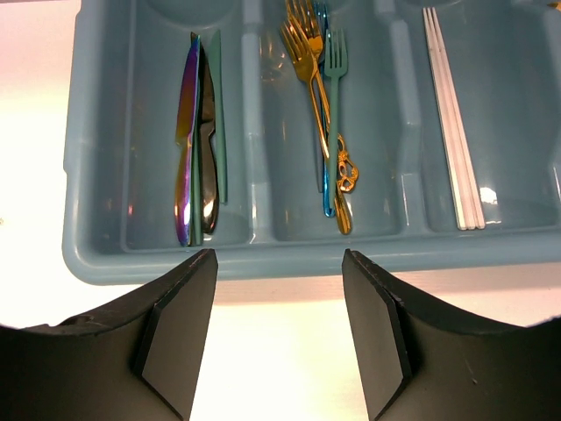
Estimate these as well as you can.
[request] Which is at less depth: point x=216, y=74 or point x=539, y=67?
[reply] It's point x=539, y=67.
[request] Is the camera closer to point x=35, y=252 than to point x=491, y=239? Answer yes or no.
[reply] no
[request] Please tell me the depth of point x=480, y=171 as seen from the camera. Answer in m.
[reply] Depth: 0.312 m.
